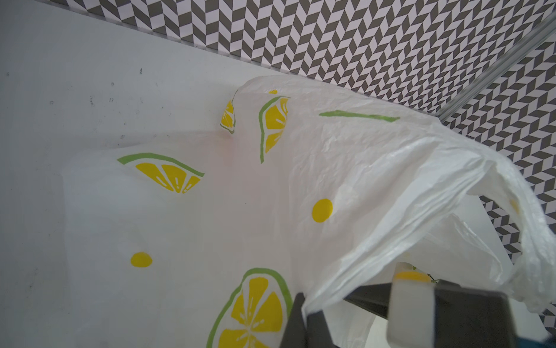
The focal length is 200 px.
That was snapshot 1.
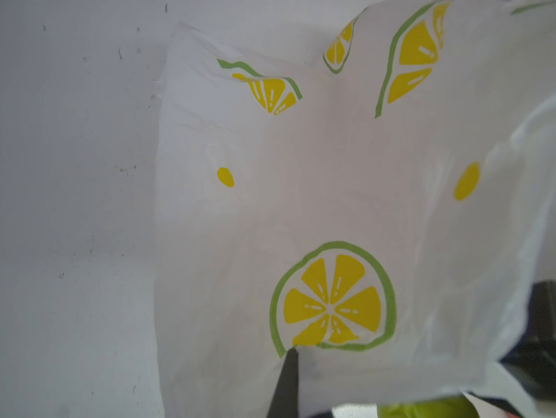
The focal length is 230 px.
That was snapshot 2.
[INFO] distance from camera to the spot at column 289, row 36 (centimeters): 37.6
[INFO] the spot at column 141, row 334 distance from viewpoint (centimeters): 24.8
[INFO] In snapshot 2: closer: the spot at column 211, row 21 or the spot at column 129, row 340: spot at column 129, row 340
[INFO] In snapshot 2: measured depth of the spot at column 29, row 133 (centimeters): 28.7
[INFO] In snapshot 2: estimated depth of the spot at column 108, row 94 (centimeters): 31.2
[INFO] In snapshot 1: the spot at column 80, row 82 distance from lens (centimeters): 33.7
